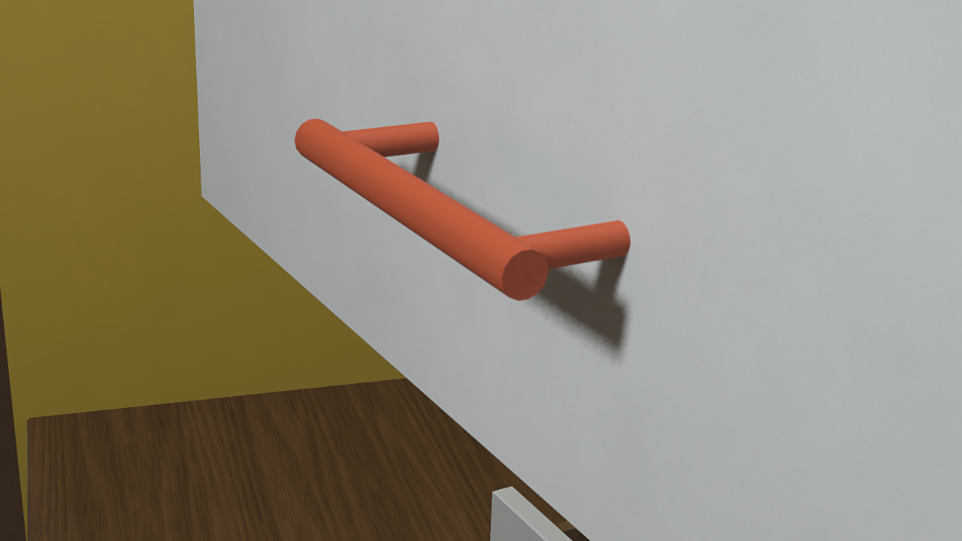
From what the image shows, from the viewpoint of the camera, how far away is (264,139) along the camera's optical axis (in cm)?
47.1

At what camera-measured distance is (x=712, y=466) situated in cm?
27.1

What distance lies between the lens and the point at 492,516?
683 mm

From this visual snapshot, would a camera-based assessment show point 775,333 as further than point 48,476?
No

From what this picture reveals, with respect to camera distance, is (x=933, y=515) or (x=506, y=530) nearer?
(x=933, y=515)

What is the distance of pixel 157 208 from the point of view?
1044mm

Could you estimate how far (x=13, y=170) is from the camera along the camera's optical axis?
1.000m

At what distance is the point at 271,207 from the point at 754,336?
25.8 cm

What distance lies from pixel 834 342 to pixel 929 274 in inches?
1.03

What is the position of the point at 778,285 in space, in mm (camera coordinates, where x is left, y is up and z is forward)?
(-55, -3, 245)

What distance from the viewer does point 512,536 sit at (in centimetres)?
66.7

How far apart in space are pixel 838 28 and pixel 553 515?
0.774m

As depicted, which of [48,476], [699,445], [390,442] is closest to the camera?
[699,445]

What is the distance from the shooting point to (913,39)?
0.208 meters

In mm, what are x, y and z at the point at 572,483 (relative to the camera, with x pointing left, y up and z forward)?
(-22, -51, 320)

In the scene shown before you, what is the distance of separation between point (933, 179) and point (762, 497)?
78 millimetres

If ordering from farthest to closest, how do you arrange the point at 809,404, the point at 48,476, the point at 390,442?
the point at 390,442 > the point at 48,476 > the point at 809,404

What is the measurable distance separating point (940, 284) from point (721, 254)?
0.176ft

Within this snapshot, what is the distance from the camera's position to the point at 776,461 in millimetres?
253

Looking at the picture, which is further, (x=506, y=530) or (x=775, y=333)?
(x=506, y=530)

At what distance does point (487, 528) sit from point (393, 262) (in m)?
0.585

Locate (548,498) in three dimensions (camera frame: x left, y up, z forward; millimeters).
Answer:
(-17, -57, 332)

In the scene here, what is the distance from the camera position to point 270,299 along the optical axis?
110.0cm
